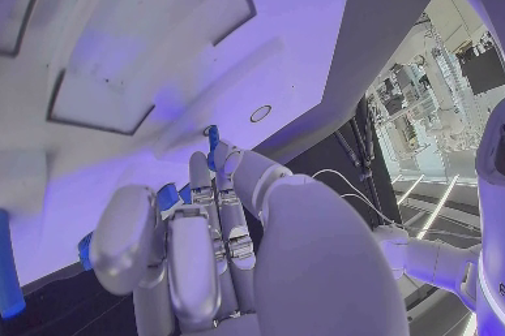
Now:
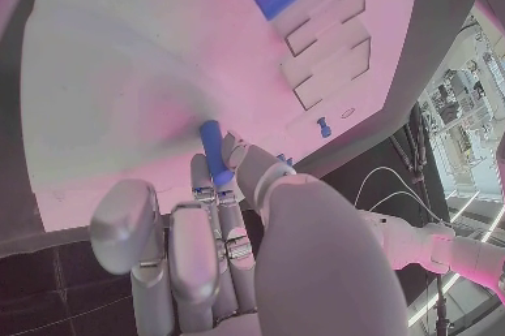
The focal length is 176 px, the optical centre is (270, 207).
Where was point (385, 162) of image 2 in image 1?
[331, 161]
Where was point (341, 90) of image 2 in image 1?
[230, 77]
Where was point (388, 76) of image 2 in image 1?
[325, 52]
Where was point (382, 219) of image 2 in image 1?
hidden
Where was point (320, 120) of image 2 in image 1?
[208, 132]
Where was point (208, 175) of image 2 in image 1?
moved
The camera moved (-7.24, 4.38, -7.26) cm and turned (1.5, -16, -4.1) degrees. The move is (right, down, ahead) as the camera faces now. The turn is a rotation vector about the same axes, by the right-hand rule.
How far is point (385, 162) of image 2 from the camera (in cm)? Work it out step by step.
In image 1: (331, 161)
Lens distortion: too large to triangulate
Depth: about 65.3 cm
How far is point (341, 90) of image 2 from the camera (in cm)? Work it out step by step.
In image 1: (230, 77)
Lens distortion: too large to triangulate
Depth: about 17.2 cm
